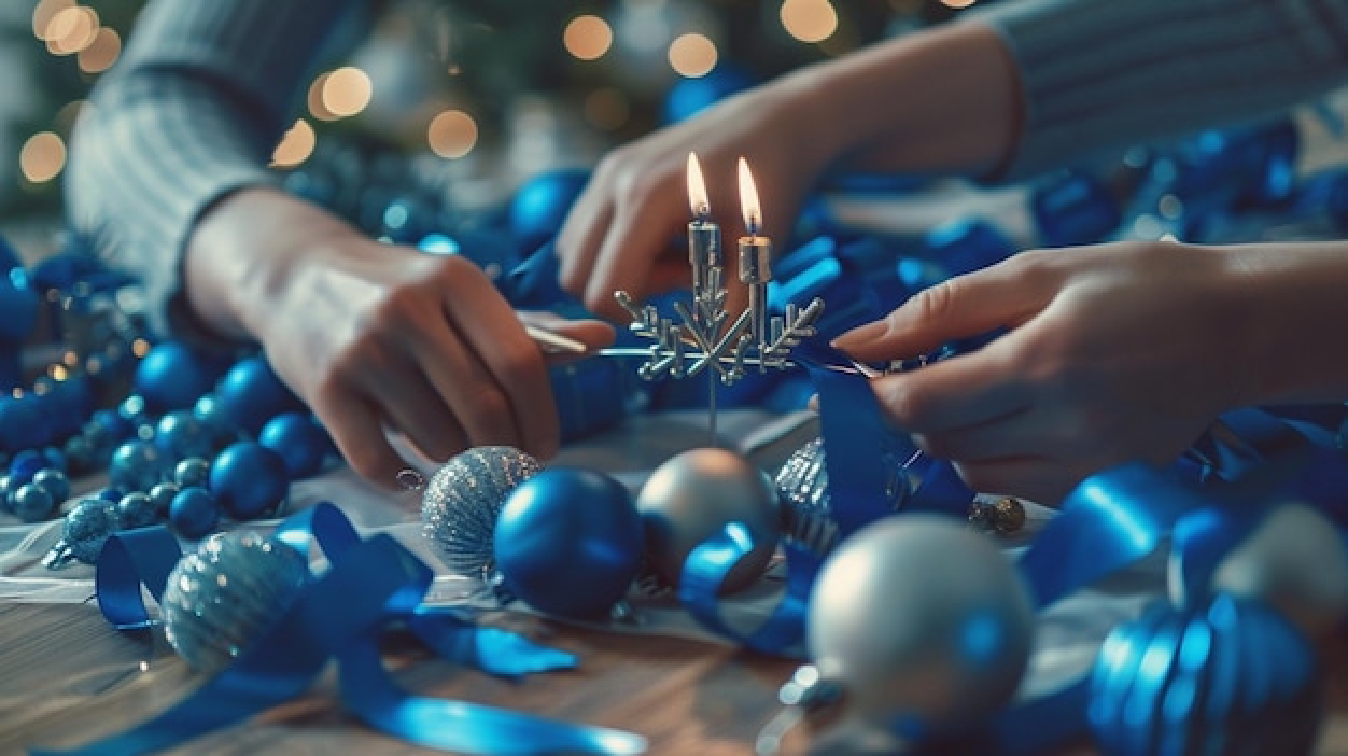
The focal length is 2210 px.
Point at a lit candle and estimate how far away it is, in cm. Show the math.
Location: (754, 255)
Endpoints: (741, 158), (761, 345)
Apparent size = √((761 - 741)² + (345 - 158)²) = 188 px
Physical size ≈ 7.7 cm
Distance from the camera = focal length · physical size / apparent size = 2210 · 7.7 / 188 = 90.5 cm
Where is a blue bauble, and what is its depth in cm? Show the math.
Location: (569, 543)
Endpoints: (554, 468), (582, 619)
Apparent size = √((582 - 554)² + (619 - 468)²) = 154 px
Physical size ≈ 6.0 cm
Distance from the camera = focal length · physical size / apparent size = 2210 · 6.0 / 154 = 86.1 cm
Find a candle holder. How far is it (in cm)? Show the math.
Location: (709, 304)
Endpoints: (709, 373), (743, 160)
Apparent size = √((743 - 709)² + (373 - 160)²) = 216 px
Physical size ≈ 9.1 cm
Distance from the camera = focal length · physical size / apparent size = 2210 · 9.1 / 216 = 93.1 cm
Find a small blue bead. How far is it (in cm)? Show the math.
Location: (248, 479)
Endpoints: (212, 477), (289, 483)
Apparent size = √((289 - 212)² + (483 - 477)²) = 77 px
Physical size ≈ 3.7 cm
Distance from the camera = focal length · physical size / apparent size = 2210 · 3.7 / 77 = 106.2 cm
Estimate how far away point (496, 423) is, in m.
1.04
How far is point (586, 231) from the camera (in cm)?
117.8
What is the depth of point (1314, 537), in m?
0.77
